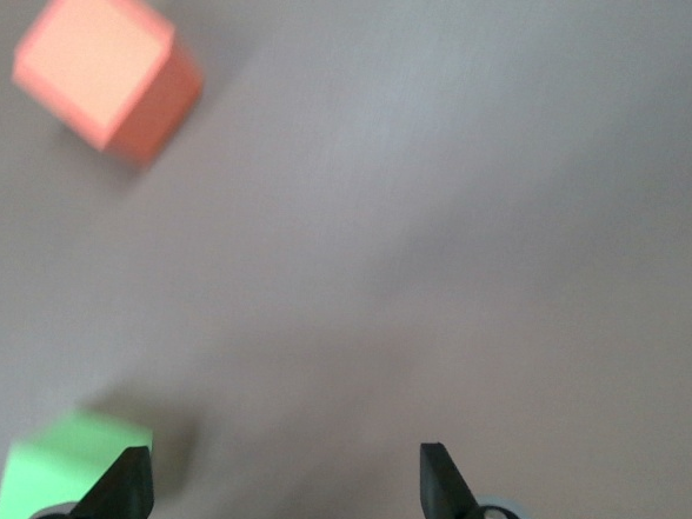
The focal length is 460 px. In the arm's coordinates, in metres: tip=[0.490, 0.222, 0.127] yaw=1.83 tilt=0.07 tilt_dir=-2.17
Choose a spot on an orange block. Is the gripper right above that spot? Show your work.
Orange block: at (105, 64)
Where the gripper would land: (309, 364)
Gap right in the picture ≈ -0.096 m
Gap up in the picture ≈ 0.168 m
Picture right, in the arm's axes = (cos(yaw), sin(yaw)) = (cos(1.83), sin(1.83)) = (-0.256, 0.967)
Picture up, in the arm's axes = (-sin(yaw), cos(yaw)) = (-0.967, -0.256)
Move = gap right * picture right + gap up * picture up = -0.096 * (-0.256, 0.967) + 0.168 * (-0.967, -0.256) = (-0.138, -0.136) m
Target = tip + move = (0.490, 0.222) + (-0.138, -0.136) = (0.352, 0.086) m
Distance to move = sqrt((-0.138)^2 + (-0.136)^2) = 0.194 m
Lined up (within 0.02 m)? 0.194 >= 0.02, so no
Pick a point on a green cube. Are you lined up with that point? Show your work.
Green cube: at (52, 467)
Where the gripper would land: (309, 364)
Gap right in the picture ≈ -0.142 m
Gap up in the picture ≈ -0.045 m
Picture right, in the arm's axes = (cos(yaw), sin(yaw)) = (cos(1.83), sin(1.83)) = (-0.256, 0.967)
Picture up, in the arm's axes = (-sin(yaw), cos(yaw)) = (-0.967, -0.256)
Move = gap right * picture right + gap up * picture up = -0.142 * (-0.256, 0.967) + (-0.045) * (-0.967, -0.256) = (0.080, -0.126) m
Target = tip + move = (0.490, 0.222) + (0.080, -0.126) = (0.570, 0.096) m
Distance to move = sqrt(0.080^2 + (-0.126)^2) = 0.149 m
Lined up (within 0.02 m)? 0.149 >= 0.02, so no
